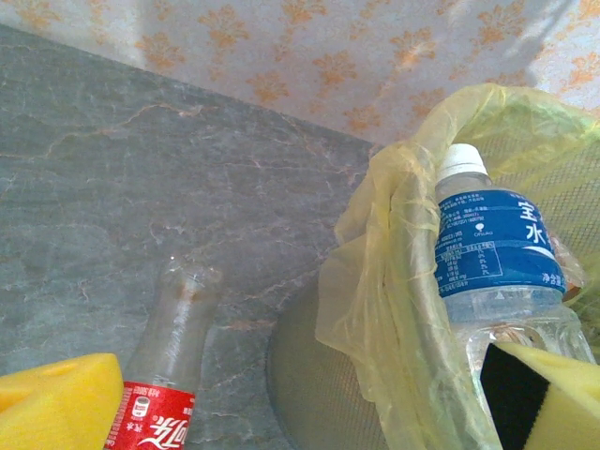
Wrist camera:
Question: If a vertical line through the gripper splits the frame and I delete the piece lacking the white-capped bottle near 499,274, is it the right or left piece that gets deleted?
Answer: Left

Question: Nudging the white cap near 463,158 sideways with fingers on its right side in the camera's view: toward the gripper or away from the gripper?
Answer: Toward the gripper

